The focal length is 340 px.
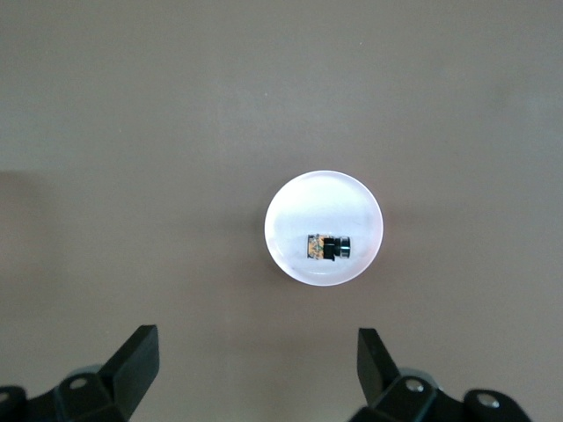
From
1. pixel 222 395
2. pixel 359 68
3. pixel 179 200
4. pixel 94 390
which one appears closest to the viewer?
pixel 94 390

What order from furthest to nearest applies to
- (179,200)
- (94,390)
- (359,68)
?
(179,200) → (359,68) → (94,390)

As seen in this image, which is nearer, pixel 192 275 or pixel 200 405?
pixel 192 275

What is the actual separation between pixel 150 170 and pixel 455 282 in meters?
0.528

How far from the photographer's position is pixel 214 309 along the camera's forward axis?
580 millimetres

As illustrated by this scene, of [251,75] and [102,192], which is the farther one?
[102,192]

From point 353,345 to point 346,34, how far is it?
1.635ft

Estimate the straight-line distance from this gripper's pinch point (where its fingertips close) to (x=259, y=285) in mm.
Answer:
412

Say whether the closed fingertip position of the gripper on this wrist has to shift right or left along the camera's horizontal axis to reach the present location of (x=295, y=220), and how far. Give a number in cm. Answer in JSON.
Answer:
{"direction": "right", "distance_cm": 2.9}

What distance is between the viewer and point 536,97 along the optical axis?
1.663 ft

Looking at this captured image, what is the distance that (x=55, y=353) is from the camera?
60.5 cm

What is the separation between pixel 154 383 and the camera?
0.606m

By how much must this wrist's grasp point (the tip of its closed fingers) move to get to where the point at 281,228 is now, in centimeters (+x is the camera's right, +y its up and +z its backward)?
(0.7, 3.4, -38.4)

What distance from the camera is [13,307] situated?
0.593 metres

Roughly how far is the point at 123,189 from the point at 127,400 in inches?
19.32

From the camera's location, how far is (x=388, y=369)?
115mm

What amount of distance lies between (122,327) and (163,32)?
1.615ft

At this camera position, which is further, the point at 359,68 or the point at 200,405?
the point at 200,405

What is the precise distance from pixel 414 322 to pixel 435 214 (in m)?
0.185

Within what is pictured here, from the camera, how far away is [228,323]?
1.911 feet

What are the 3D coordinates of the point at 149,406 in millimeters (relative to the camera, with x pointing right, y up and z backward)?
(-243, -354, -614)

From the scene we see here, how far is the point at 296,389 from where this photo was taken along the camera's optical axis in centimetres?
59.7

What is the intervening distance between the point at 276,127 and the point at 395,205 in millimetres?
224

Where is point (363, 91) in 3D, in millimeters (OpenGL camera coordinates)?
(122, 183, -516)

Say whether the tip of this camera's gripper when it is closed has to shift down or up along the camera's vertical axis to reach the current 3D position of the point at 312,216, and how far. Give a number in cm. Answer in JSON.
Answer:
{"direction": "up", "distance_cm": 5.3}

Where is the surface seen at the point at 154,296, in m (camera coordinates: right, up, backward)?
(-0.221, -0.144, -0.580)

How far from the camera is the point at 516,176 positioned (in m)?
0.526
